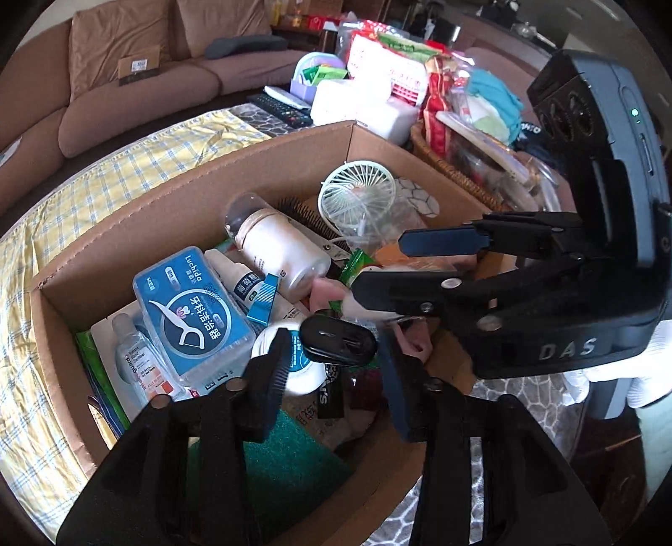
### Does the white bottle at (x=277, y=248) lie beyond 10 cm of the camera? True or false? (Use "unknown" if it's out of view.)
true

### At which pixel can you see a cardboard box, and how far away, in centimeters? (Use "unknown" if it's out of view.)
(x=269, y=168), 22 cm

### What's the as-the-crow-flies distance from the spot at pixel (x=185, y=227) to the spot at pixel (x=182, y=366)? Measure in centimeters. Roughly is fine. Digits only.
11

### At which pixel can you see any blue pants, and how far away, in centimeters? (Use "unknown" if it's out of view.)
unknown

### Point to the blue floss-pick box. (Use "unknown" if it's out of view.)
(x=189, y=311)

